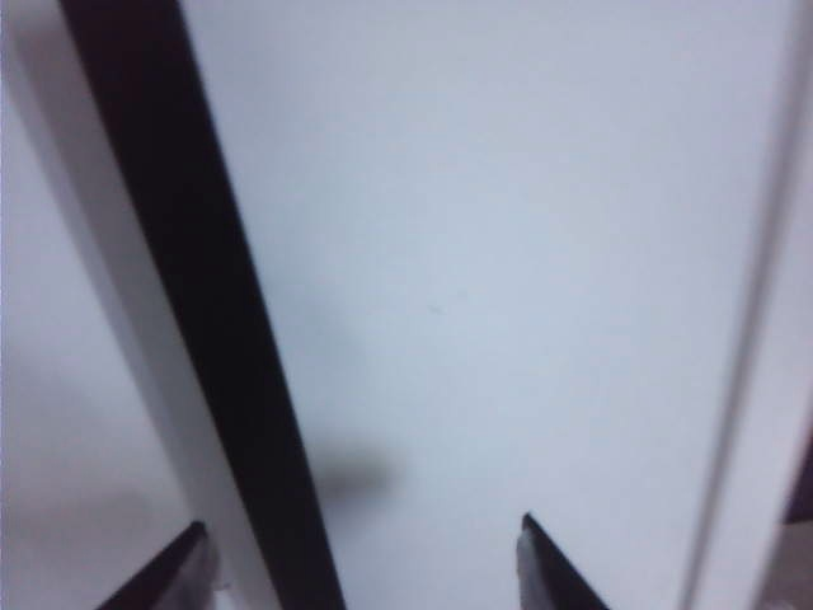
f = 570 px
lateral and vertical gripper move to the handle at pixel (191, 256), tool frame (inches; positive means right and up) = (-1.2, 1.5)
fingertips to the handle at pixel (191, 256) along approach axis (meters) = 0.026
